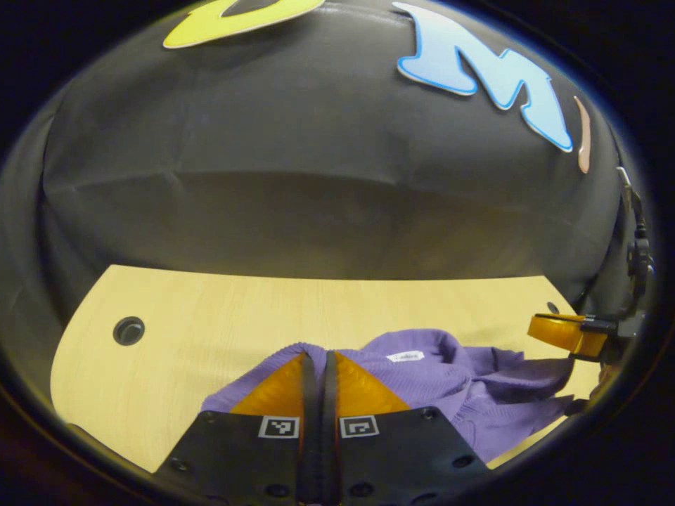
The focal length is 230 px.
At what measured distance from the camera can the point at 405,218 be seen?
32.5cm

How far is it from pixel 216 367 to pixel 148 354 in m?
0.10

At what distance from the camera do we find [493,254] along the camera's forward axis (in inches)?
15.99

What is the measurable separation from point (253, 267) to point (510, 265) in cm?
58.1

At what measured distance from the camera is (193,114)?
0.618ft

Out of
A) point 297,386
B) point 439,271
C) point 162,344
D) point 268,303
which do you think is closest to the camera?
point 297,386

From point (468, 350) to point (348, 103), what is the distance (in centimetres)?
41.4

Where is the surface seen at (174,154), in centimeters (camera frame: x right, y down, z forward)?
(-21.6, -15.5, 21.8)

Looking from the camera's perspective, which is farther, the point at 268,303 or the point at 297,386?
the point at 268,303

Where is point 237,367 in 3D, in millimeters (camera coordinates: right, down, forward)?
(-109, 144, 201)

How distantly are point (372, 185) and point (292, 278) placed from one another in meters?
0.21

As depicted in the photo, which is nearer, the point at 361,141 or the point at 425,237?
the point at 361,141

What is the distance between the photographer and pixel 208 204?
0.27 metres

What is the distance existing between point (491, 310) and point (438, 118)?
0.39 meters

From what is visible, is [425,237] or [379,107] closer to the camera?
[379,107]

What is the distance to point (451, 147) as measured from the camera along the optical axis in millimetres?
259

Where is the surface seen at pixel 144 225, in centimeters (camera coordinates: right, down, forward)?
(-32.2, -5.6, 27.3)

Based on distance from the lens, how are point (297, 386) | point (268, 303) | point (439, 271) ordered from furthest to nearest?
1. point (439, 271)
2. point (268, 303)
3. point (297, 386)

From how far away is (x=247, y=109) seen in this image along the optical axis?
202 mm

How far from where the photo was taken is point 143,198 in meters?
0.24

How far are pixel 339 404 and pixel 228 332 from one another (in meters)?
0.21

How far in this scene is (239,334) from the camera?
0.24 meters

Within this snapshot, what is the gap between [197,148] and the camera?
221 millimetres
